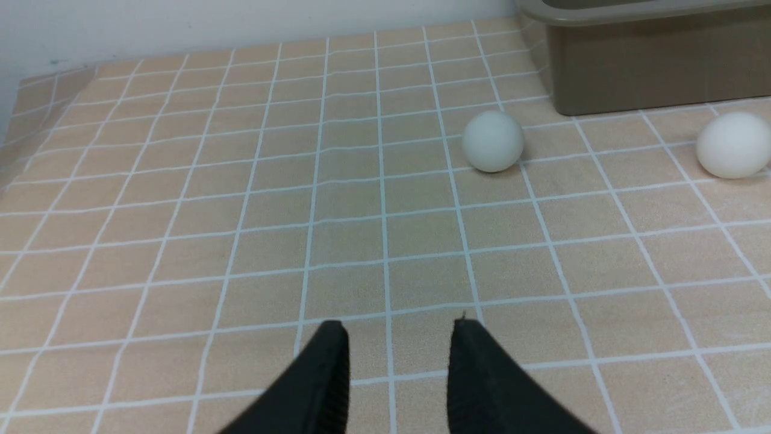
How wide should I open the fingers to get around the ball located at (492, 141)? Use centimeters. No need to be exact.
4 cm
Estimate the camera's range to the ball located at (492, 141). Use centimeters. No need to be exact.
35 cm
